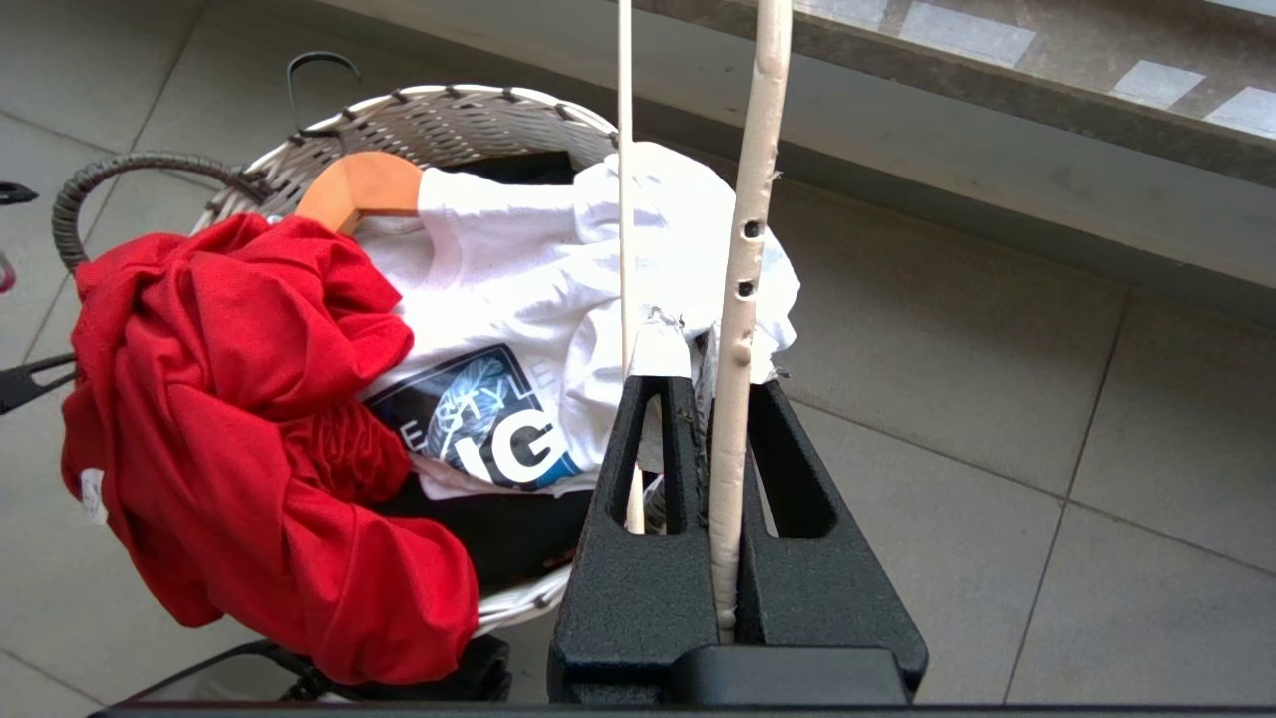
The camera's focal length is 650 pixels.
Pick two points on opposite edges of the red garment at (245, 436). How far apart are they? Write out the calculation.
Real span ≈ 24.4 cm
Edge pixels: (193, 237), (302, 654)
Span in pixels = √((302 − 193)² + (654 − 237)²) = 431 px
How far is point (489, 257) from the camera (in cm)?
41.4
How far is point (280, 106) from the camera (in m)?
0.825
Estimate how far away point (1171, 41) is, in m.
0.428
